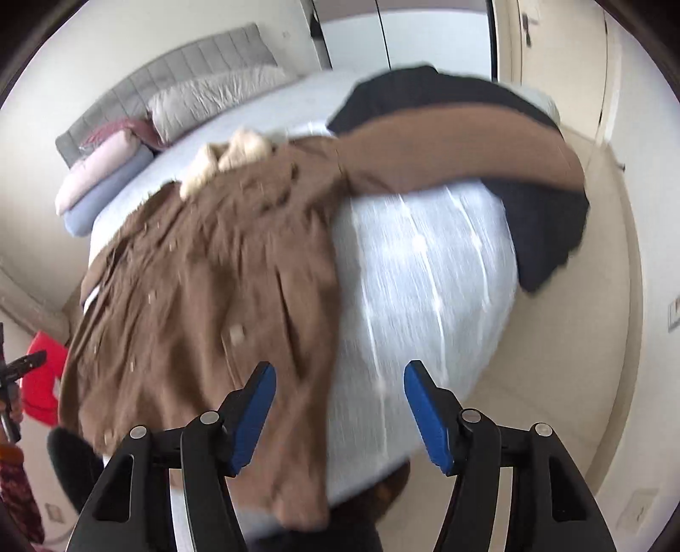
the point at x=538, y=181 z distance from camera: 23.7cm
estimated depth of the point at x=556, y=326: 57.7cm
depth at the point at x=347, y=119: 47.9cm
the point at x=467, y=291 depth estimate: 25.5cm
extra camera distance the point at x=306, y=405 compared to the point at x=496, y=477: 13.7cm
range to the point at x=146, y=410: 19.8cm
